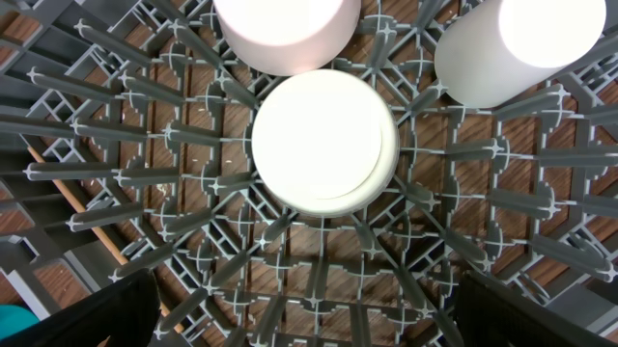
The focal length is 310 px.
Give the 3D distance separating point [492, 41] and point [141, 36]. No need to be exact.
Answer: about 32 cm
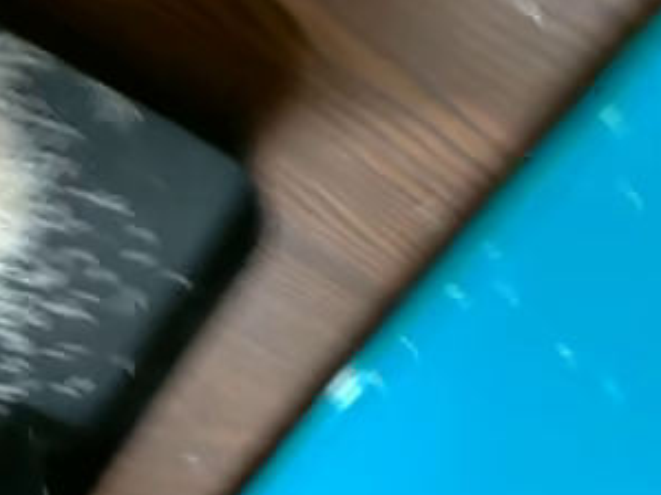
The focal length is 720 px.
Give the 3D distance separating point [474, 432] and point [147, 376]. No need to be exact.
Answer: about 13 cm
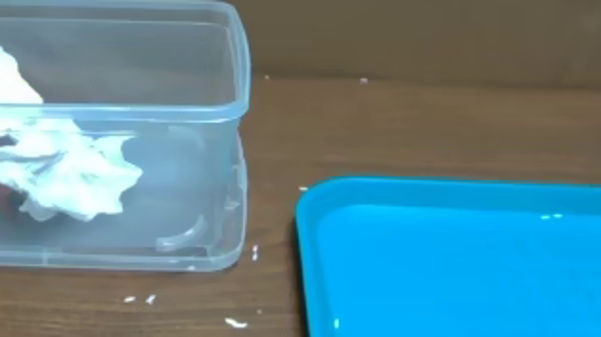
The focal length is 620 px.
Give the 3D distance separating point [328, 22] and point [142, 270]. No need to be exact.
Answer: about 34 cm
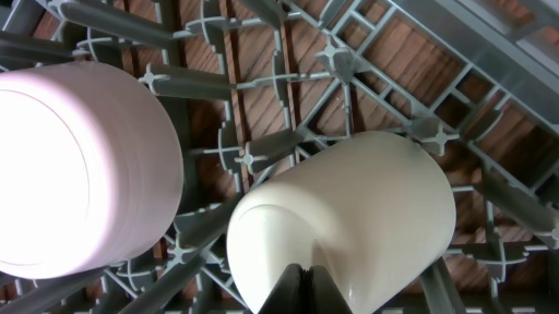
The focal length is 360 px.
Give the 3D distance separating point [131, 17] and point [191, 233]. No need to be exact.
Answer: about 12 cm
